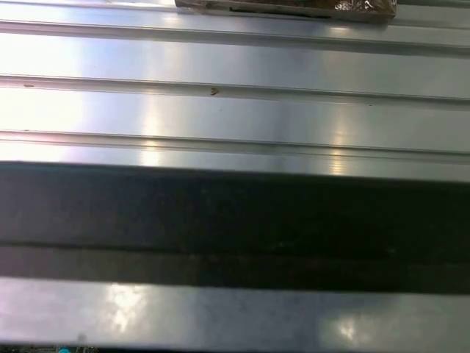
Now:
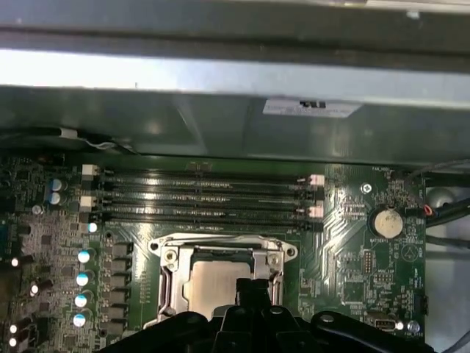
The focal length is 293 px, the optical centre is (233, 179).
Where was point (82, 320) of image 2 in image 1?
out of view
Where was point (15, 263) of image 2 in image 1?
out of view
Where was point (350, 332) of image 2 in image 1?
out of view
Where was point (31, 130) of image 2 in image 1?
out of view
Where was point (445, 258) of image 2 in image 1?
out of view
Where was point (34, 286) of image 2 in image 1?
out of view
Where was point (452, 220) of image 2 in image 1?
out of view
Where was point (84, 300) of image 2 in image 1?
out of view
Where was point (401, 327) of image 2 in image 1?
out of view
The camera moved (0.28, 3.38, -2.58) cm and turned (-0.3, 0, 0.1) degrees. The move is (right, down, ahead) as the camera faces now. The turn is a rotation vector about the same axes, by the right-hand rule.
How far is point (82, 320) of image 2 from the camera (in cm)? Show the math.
Same point in image 1: out of view, so can't triangulate
Estimated depth ≈ 18.8 cm
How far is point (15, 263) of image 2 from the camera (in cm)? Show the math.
Same point in image 1: out of view, so can't triangulate
Estimated depth ≈ 18.5 cm
